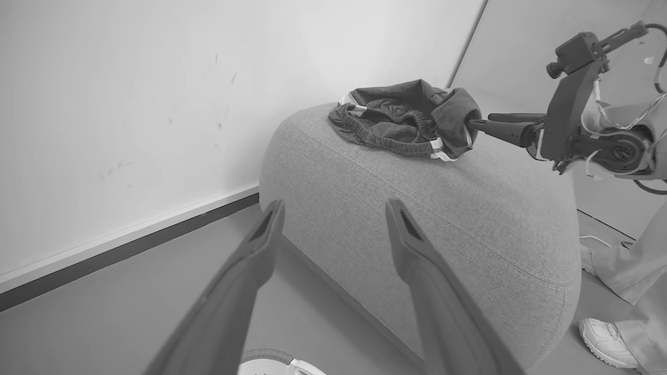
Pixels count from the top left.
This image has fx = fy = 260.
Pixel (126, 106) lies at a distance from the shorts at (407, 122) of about 44.4 centimetres.
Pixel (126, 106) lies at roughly 36.6 centimetres from the camera.
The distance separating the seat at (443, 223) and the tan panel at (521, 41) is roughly 120.1 centimetres.
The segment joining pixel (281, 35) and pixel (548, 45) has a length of 115.3 centimetres.
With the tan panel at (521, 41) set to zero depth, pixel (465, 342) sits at -97.9 centimetres.
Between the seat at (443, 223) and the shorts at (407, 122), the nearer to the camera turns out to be the seat.
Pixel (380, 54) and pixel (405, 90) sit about 40.2 centimetres from each other.
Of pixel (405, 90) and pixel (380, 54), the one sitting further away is pixel (380, 54).
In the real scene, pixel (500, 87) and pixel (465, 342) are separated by 141.8 centimetres, point to point.
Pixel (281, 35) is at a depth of 49.5 centimetres.
